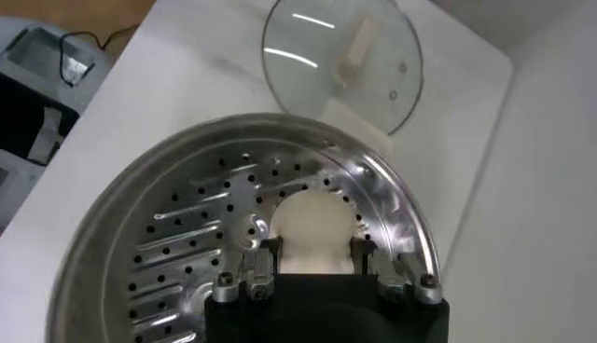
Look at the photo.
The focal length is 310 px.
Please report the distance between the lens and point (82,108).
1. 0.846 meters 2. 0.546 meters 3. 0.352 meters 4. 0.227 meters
1
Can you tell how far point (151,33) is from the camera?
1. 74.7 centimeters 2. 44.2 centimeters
2
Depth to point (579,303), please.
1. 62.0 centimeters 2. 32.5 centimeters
2
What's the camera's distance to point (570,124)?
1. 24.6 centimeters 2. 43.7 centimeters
2
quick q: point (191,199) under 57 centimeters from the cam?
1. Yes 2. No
1
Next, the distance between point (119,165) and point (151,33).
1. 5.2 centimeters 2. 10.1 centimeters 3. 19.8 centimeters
3
